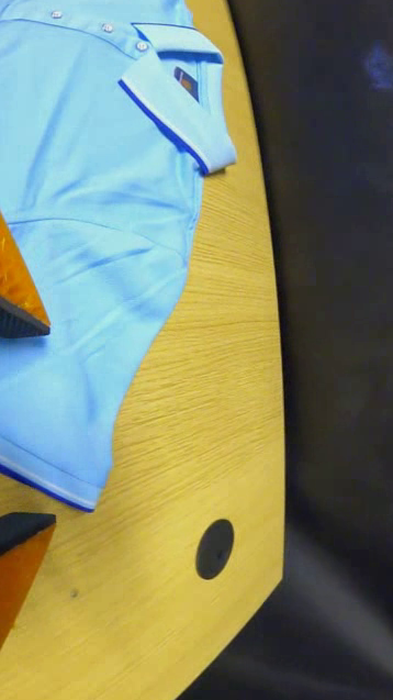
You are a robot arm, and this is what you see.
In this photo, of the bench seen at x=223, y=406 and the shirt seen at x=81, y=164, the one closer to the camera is the shirt.
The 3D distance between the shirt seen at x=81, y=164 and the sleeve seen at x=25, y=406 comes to 0.132 meters.
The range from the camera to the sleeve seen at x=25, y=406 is 0.143 meters.
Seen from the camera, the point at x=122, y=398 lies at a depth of 0.193 meters.
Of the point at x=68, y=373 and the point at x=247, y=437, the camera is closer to the point at x=68, y=373.
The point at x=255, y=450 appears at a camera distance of 0.312 meters.
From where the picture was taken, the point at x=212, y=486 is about 0.261 meters away.
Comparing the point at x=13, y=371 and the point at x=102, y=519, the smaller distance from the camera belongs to the point at x=13, y=371.
